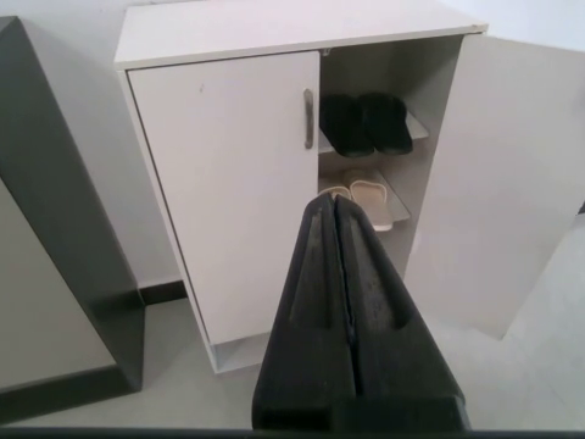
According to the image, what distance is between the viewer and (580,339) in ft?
3.486

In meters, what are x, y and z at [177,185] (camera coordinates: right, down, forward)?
(-0.174, -0.050, 0.611)

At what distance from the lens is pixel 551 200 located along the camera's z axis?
658mm

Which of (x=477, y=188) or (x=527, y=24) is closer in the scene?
(x=477, y=188)

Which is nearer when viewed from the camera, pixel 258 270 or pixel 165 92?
pixel 165 92

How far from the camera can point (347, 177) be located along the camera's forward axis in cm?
96.6

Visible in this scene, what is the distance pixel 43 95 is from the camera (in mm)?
700

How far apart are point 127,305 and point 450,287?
753 millimetres

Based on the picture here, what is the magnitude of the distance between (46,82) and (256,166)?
428mm

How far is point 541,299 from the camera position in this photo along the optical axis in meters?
1.137

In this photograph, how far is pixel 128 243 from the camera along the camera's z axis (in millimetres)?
1010

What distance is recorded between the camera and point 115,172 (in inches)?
34.72

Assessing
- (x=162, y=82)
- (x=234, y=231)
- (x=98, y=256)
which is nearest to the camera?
(x=162, y=82)

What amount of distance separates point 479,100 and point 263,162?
1.132ft

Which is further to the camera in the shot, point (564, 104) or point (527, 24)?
point (527, 24)

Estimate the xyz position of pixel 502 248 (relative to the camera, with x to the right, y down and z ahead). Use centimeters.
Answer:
(39.7, 5.4, 76.1)

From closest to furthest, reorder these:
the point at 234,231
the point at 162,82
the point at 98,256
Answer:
the point at 162,82
the point at 234,231
the point at 98,256

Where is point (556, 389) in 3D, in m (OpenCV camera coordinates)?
(0.645, 0.416, 0.974)

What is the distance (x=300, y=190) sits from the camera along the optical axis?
67.0cm

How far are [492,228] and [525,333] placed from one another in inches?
19.82

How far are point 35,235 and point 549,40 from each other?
3.689 feet

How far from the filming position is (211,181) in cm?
62.0

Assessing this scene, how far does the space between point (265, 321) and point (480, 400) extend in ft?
1.825
